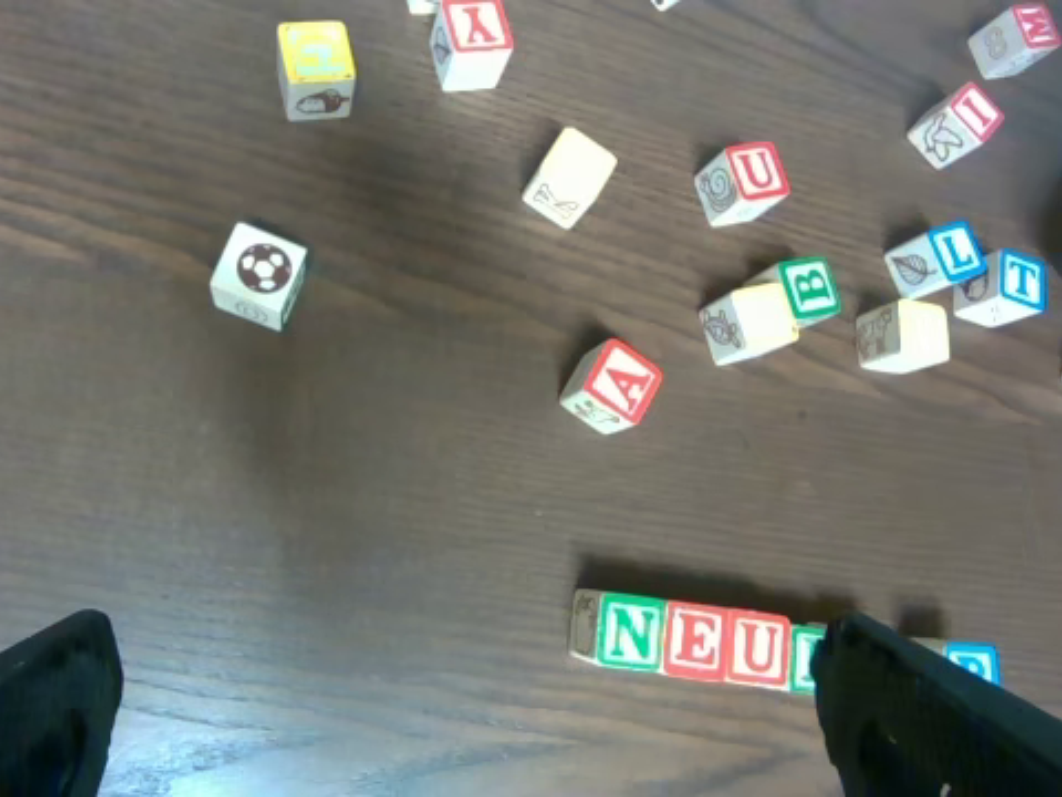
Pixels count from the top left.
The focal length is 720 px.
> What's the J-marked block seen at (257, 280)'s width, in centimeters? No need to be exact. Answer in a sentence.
To fit around the J-marked block seen at (257, 280), the fingers should spread 3 cm.
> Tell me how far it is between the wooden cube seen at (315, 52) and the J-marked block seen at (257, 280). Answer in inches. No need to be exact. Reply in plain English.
Straight-line distance, the wooden cube seen at (315, 52) to the J-marked block seen at (257, 280): 4 in.
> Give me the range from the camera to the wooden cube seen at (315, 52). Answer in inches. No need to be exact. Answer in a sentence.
The distance between the lens and the wooden cube seen at (315, 52) is 12 in.
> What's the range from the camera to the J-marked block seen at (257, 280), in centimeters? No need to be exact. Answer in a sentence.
The depth of the J-marked block seen at (257, 280) is 29 cm.
